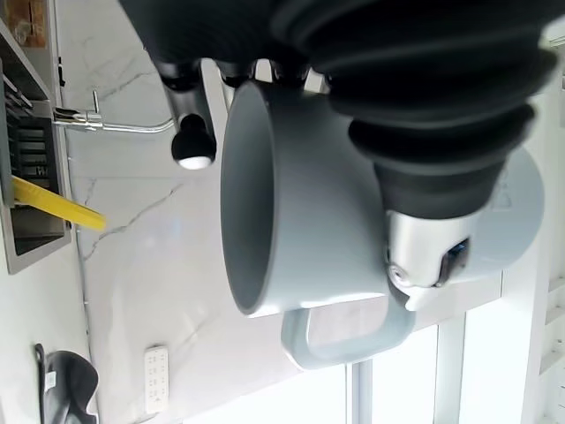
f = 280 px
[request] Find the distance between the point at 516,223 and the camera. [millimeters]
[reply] 108 mm
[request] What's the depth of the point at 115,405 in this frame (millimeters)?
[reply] 822 mm
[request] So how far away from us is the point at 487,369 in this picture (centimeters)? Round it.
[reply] 186 cm
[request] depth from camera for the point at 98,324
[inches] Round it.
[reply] 31 in
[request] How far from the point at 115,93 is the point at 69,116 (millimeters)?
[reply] 220 mm
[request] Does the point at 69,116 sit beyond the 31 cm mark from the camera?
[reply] yes
